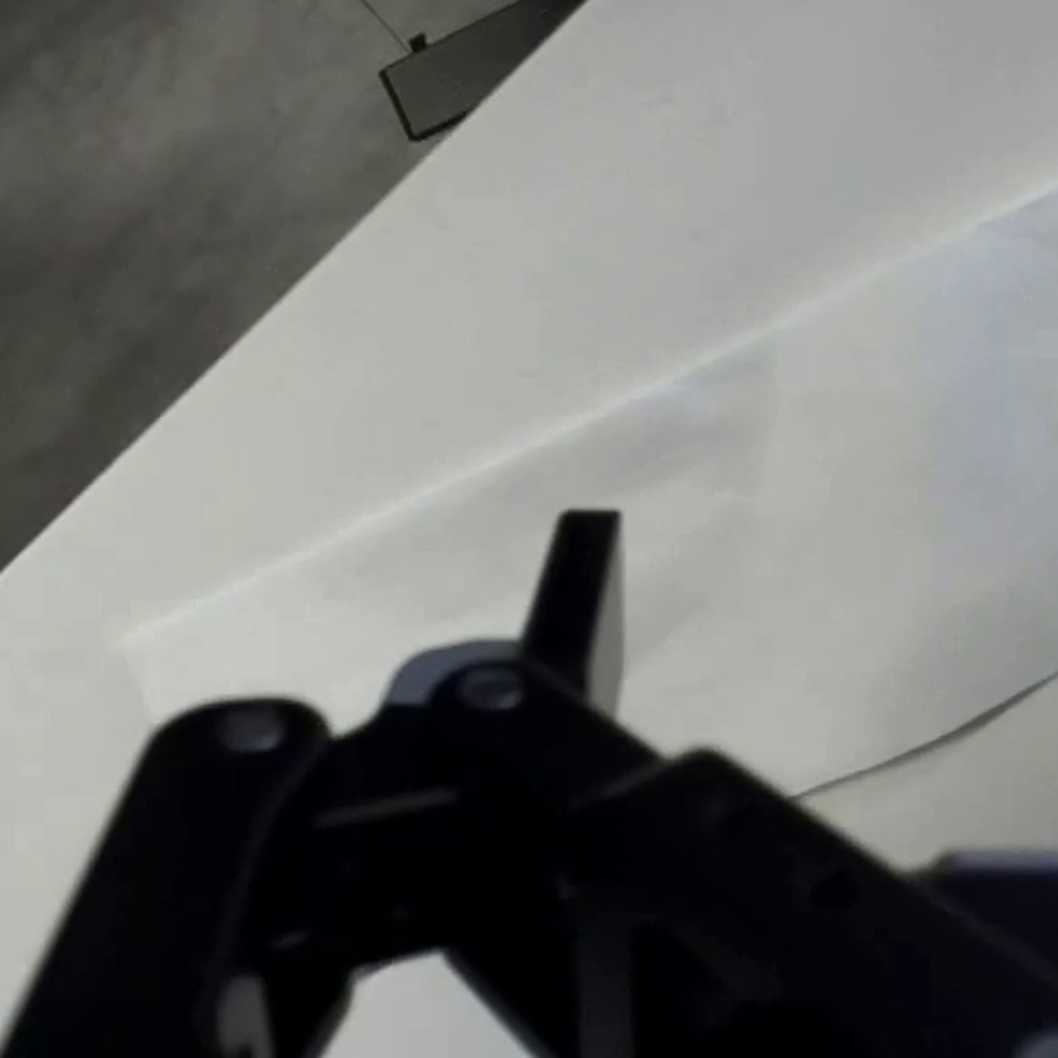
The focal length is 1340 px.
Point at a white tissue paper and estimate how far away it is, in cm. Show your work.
Position in the image: (1017, 454)
Endpoints: (670, 380), (858, 768)
Apparent span = √((858 − 670)² + (768 − 380)²) = 431 px
Real span ≈ 8.2 cm
Distance = focal length × real span ÷ apparent span = 1340 × 8.2 ÷ 431 = 25.5 cm
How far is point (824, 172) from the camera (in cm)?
24.3
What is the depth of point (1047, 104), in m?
0.236
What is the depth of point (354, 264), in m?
0.258
